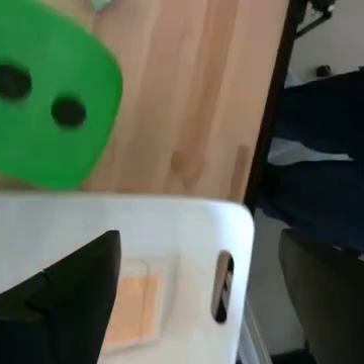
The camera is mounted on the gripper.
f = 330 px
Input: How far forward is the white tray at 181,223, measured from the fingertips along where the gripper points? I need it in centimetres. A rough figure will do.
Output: 14
